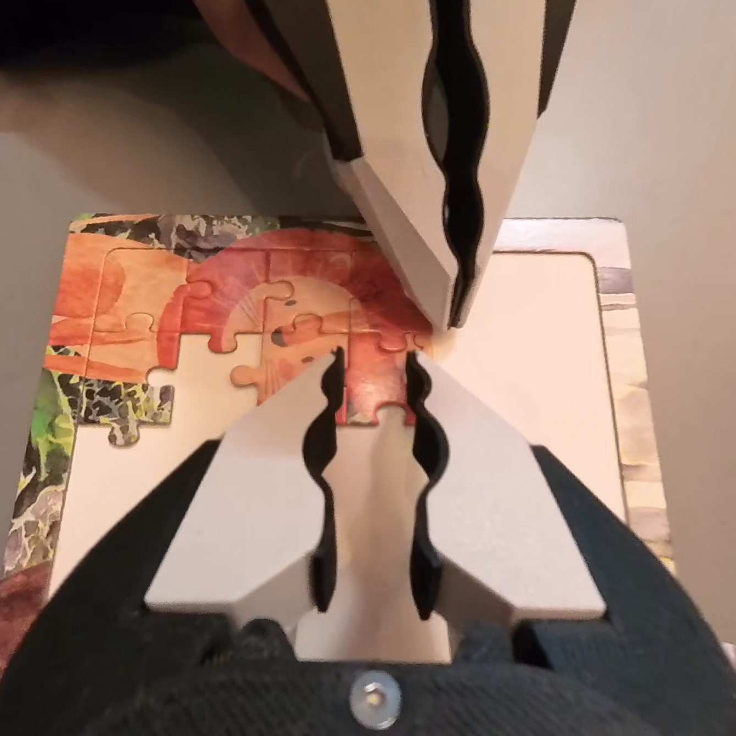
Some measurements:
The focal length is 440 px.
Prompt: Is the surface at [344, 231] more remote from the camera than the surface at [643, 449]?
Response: yep

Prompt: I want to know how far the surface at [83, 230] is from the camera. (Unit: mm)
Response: 180

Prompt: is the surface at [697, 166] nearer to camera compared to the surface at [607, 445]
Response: nope

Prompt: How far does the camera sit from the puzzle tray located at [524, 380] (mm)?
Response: 157

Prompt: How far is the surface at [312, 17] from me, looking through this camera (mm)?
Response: 97

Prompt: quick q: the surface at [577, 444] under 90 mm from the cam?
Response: nope

